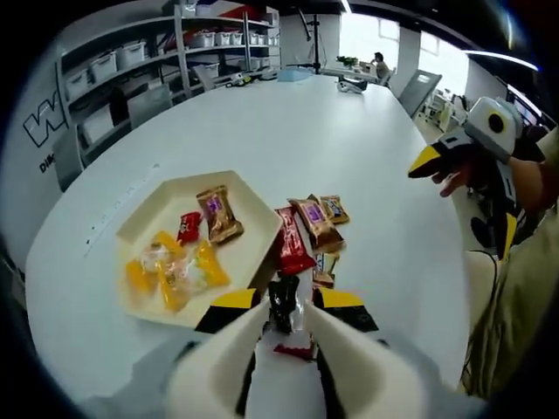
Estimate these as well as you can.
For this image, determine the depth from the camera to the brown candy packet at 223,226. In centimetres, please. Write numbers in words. nineteen centimetres
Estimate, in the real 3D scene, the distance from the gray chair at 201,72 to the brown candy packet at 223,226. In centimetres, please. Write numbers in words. two hundred fifteen centimetres
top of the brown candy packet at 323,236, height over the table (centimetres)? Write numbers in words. two centimetres
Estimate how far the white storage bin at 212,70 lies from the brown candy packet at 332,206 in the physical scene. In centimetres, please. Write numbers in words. two hundred ninety-nine centimetres
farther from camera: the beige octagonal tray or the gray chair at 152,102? the gray chair
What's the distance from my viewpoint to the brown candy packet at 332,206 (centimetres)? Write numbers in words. twenty-two centimetres
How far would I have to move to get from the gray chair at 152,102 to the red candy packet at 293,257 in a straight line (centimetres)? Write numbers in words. one hundred eighty-seven centimetres
